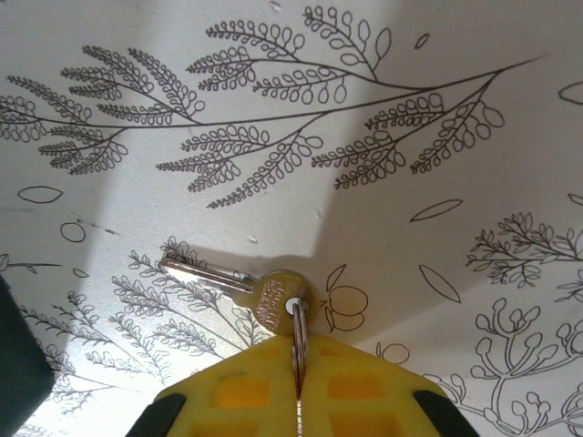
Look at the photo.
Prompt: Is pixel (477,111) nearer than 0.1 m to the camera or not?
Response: yep

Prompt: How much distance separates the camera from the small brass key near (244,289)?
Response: The camera is 0.087 m from the small brass key near (244,289).

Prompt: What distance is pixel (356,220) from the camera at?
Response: 0.078 m.

